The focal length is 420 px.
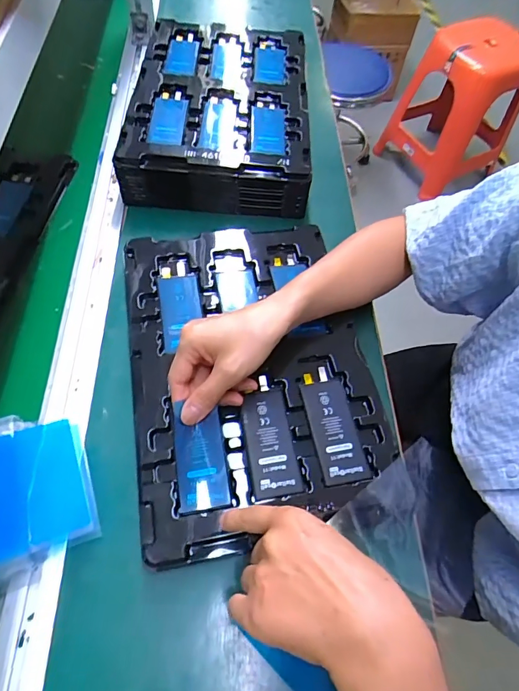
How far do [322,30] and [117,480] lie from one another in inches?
91.23

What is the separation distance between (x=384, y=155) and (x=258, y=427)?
1.589 meters

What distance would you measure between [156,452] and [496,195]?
0.364 metres

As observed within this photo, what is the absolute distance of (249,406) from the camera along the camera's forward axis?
1.283 ft

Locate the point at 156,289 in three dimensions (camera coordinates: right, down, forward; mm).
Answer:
(-110, -60, 446)

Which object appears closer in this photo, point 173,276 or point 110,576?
point 110,576

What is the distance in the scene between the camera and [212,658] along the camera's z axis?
0.322m

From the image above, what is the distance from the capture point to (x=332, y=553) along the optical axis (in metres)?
0.248

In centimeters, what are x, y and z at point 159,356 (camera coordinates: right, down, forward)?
(-9.7, 1.1, 40.9)

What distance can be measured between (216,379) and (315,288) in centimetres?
12.1

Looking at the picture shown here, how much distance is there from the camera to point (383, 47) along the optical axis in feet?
5.204

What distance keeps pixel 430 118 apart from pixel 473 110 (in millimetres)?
296

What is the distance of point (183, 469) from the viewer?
0.360 meters

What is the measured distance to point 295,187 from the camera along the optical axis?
0.500m

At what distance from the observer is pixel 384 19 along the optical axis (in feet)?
4.950

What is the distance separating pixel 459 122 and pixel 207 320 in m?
1.405

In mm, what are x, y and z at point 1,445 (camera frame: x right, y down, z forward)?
(-208, 81, 337)

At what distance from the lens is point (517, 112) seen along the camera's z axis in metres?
1.367

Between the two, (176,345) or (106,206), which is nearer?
(176,345)

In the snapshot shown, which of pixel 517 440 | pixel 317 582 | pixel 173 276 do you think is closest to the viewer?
pixel 317 582

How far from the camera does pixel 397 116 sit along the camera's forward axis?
1.534 m

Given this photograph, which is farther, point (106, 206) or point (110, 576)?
point (106, 206)

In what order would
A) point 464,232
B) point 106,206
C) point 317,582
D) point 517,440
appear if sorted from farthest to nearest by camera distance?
point 106,206
point 464,232
point 517,440
point 317,582
